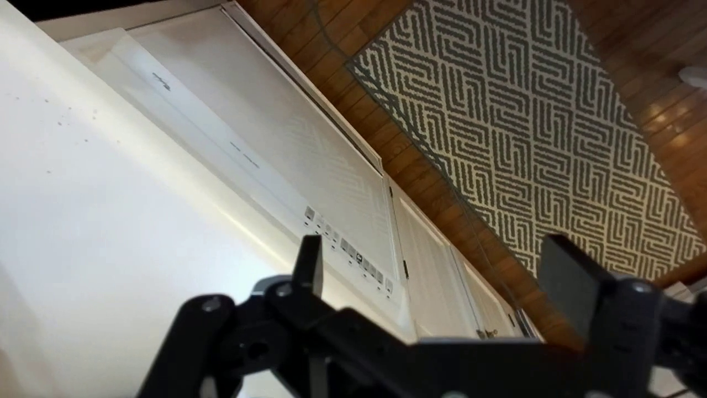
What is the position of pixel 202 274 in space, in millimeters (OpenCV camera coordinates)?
(-181, 86, 475)

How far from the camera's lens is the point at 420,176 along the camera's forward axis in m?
1.475

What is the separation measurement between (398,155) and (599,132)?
0.707 m

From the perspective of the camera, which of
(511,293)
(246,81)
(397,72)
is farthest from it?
(511,293)

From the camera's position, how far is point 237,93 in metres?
0.738

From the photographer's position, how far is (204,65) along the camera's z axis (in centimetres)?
70.0

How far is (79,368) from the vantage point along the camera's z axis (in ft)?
1.818

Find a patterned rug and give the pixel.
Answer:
(525, 126)

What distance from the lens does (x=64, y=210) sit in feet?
1.438

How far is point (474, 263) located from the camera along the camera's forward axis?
1677 mm

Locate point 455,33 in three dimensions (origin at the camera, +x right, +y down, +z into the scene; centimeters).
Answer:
(30.1, -51.1, 123.7)

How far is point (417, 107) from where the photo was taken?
1.349m

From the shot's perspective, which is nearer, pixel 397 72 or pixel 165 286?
pixel 165 286

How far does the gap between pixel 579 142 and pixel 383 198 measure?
2.702 ft

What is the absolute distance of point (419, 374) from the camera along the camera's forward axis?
0.075 m

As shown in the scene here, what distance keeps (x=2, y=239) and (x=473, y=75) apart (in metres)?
1.228

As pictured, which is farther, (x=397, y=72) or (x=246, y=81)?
(x=397, y=72)

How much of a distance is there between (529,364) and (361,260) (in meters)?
0.604
